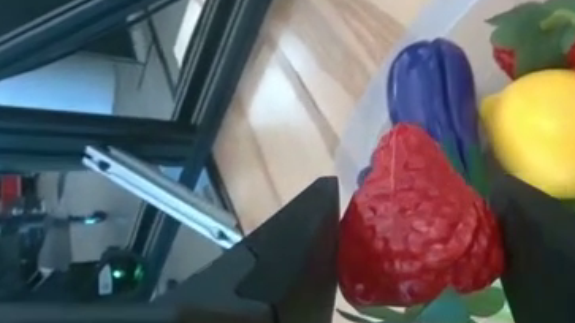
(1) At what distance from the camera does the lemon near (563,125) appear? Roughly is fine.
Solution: Roughly 16 centimetres.
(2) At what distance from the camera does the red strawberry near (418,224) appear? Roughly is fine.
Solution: Roughly 9 centimetres.
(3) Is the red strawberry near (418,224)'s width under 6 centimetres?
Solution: yes
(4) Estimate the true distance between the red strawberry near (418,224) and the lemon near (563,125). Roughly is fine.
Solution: That's roughly 9 centimetres.
